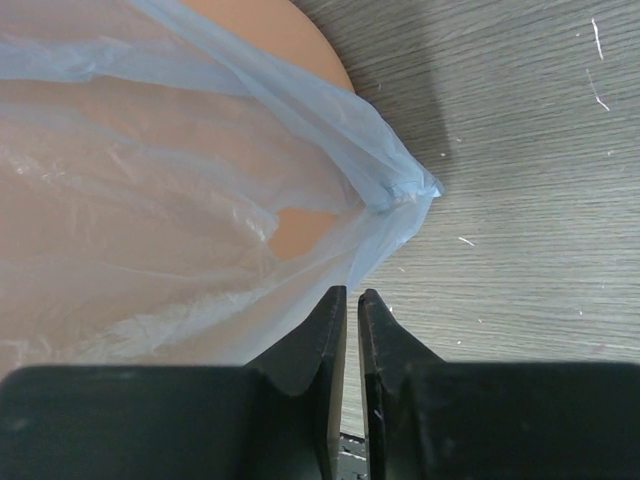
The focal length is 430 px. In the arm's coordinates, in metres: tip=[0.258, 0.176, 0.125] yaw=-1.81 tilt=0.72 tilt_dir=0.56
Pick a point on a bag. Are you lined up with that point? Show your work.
Bag: pixel (85, 117)
Where the gripper would land if lowered vertically: (462, 209)
Offset right in the picture: about -0.049 m
Offset up in the picture: about 0.062 m
Picture right, in the arm's axes = (cos(yaw), sin(yaw)) = (cos(-1.81), sin(-1.81)) = (-0.237, -0.972)
Picture up, in the arm's axes = (-sin(yaw), cos(yaw)) = (0.972, -0.237)
Move = offset right * picture right + offset up * picture up = -0.049 * (-0.237, -0.972) + 0.062 * (0.972, -0.237) = (0.072, 0.033) m
Goal = tip + move = (0.258, 0.176) + (0.072, 0.033) = (0.330, 0.209) m
Distance to move = sqrt(0.072^2 + 0.033^2) = 0.079 m
Lined up (within 0.02 m)? 0.079 >= 0.02, so no
